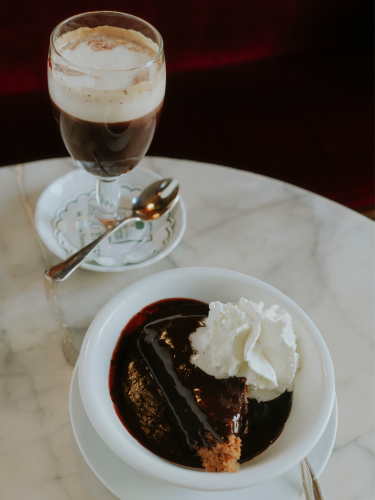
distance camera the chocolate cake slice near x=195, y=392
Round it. 37cm from the camera.
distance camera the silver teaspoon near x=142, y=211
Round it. 52cm from the camera.
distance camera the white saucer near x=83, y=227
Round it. 52cm from the camera.
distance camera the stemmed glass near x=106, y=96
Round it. 43cm from the camera.
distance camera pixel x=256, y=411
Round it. 38cm from the camera.
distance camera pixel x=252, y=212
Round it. 54cm from the camera.
